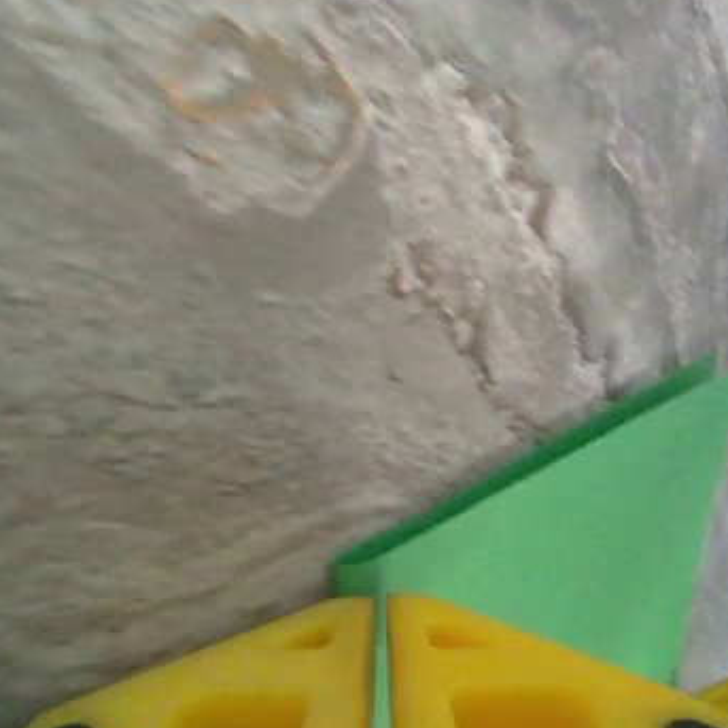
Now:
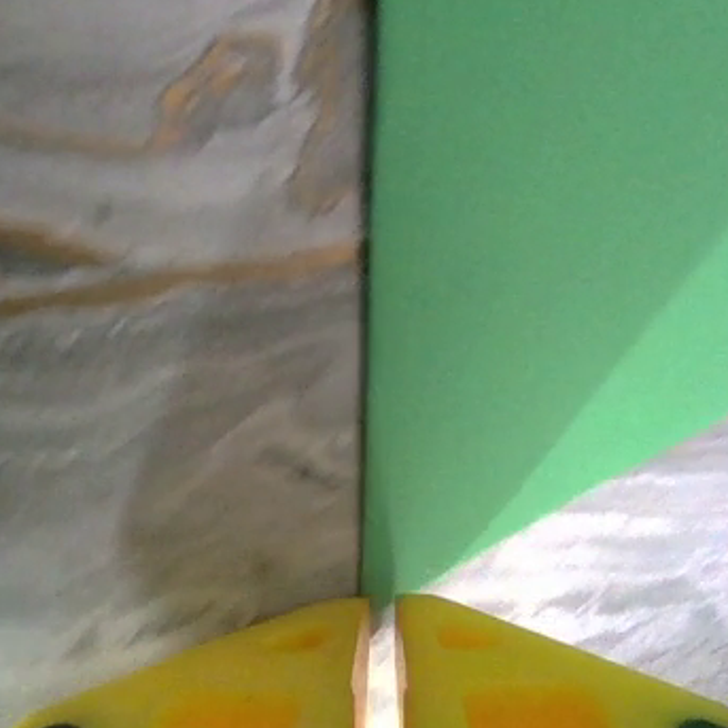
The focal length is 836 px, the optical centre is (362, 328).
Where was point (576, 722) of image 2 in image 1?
on the gripper
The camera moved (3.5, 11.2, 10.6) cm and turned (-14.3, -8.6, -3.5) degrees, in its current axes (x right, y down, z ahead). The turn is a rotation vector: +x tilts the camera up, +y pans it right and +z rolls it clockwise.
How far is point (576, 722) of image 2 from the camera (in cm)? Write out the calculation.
In image 1: it moves with the camera, so can't triangulate
Estimated depth ~ 6.8 cm
